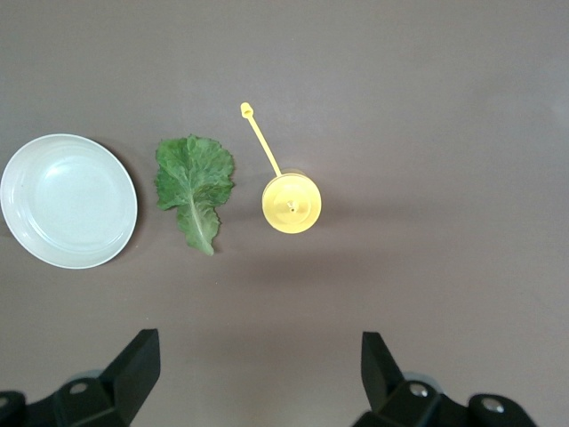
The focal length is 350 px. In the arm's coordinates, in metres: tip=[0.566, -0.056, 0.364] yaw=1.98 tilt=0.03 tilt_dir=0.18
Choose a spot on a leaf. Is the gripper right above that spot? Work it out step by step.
Leaf: pixel (192, 182)
Spot straight below the gripper: (278, 219)
Error right in the image ≈ -0.124 m
Error up in the image ≈ 0.058 m
Image right, in the arm's axes = (cos(yaw), sin(yaw)) = (cos(1.98), sin(1.98)) = (-0.398, 0.917)
Image up, in the arm's axes = (-sin(yaw), cos(yaw)) = (-0.917, -0.398)
Move = error right × image right + error up × image up = -0.124 × (-0.398, 0.917) + 0.058 × (-0.917, -0.398) = (-0.004, -0.137) m
New position = tip + move = (0.566, -0.056) + (-0.004, -0.137) = (0.562, -0.193) m
Length of the move = √((-0.004)² + (-0.137)²) = 0.137 m
Lined up (within 0.02 m)? 0.137 ≥ 0.02, so no
